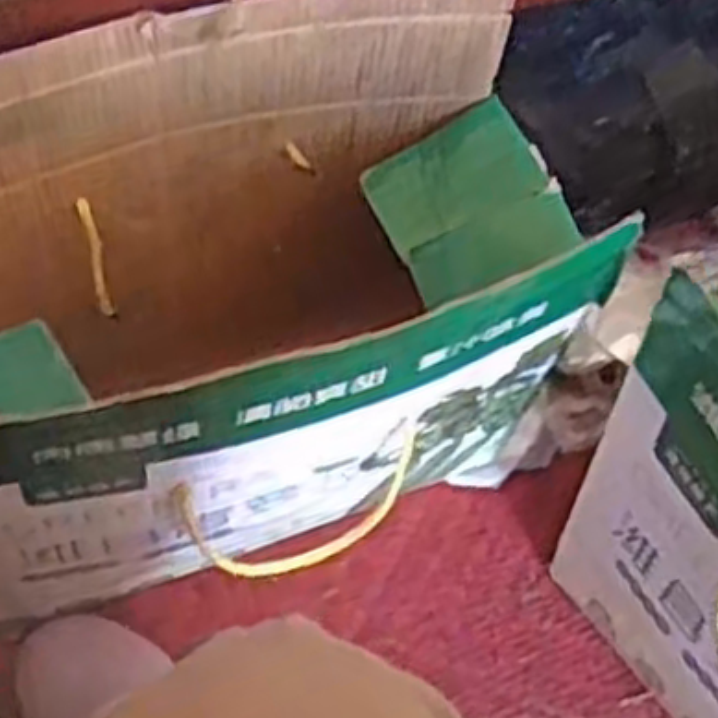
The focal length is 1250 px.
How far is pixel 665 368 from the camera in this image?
595 mm

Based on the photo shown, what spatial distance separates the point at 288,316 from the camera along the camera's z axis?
2.586ft

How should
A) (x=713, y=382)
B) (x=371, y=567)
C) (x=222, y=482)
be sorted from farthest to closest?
1. (x=371, y=567)
2. (x=222, y=482)
3. (x=713, y=382)

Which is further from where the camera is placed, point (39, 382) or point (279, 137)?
point (279, 137)

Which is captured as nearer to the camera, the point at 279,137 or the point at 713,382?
the point at 713,382

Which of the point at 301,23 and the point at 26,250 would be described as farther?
the point at 26,250

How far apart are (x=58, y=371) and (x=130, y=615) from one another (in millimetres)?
240

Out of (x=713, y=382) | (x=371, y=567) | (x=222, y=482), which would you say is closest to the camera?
(x=713, y=382)

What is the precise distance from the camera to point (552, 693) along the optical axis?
800 mm

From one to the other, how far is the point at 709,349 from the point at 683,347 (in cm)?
1.9

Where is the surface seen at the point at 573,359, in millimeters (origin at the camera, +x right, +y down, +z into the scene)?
(153, -1, 892)

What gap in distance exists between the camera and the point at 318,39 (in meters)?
0.619

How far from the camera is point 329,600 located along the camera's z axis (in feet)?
2.725

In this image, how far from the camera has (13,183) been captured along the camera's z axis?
62.6 cm

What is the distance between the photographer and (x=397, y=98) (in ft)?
2.217

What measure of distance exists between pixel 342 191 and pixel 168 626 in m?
0.294

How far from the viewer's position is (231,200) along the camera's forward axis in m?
0.729

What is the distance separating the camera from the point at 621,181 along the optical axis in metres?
0.918

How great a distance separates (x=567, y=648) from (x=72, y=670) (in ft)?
1.011

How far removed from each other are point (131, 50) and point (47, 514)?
9.25 inches

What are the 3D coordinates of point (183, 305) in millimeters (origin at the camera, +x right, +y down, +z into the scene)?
(-109, -34, 786)

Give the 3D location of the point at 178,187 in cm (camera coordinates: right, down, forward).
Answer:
(-10.2, -9.7, 70.4)

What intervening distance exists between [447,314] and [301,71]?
0.170 meters
